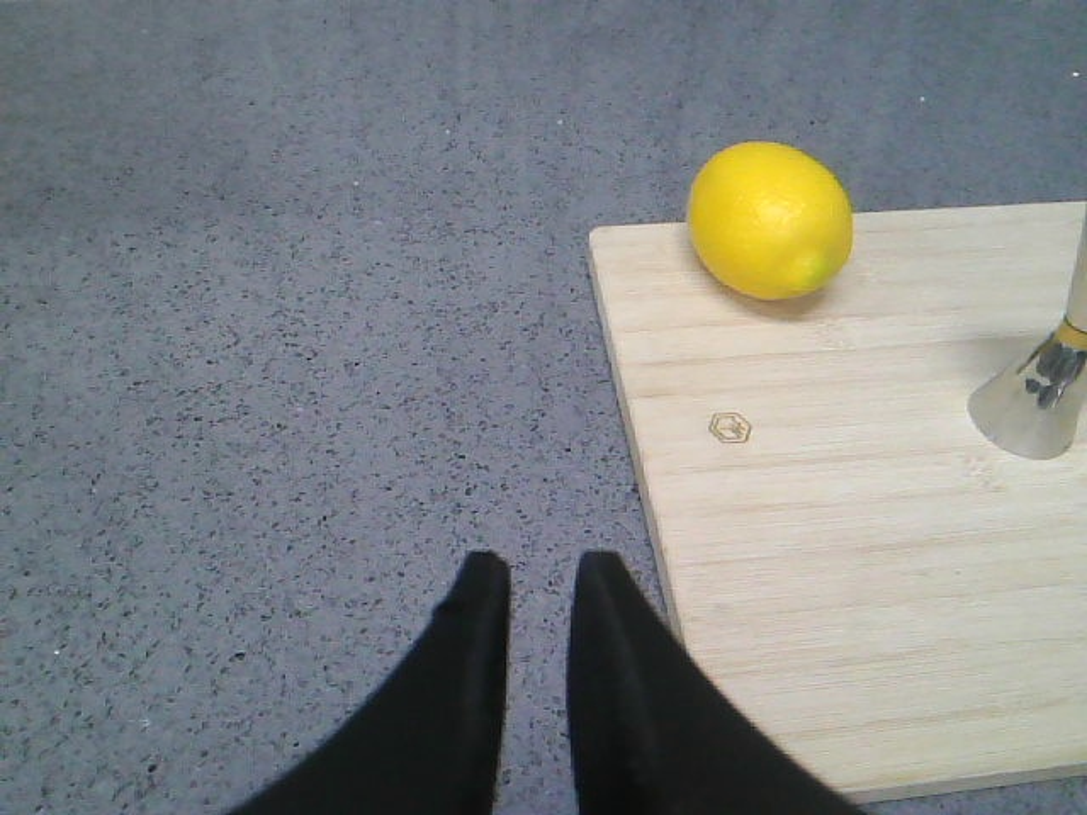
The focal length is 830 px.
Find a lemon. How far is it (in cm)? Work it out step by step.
Location: (768, 211)
Edges: (688, 220), (851, 220)
Span in the image = 851 - 688 = 163 px
True span ≈ 7.0 cm
Depth = focal length · true span / span in the image = 830 · 7.0 / 163 = 35.6 cm
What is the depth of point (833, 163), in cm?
51.1
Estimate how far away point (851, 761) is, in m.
0.261
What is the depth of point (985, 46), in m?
0.616
